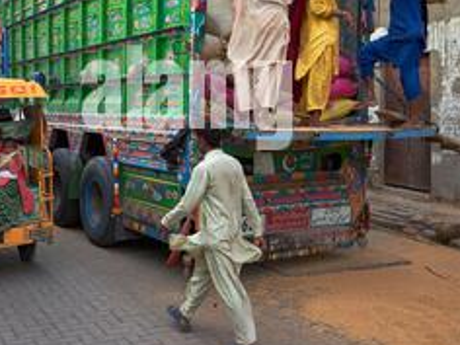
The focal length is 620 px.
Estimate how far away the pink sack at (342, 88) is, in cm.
600.0
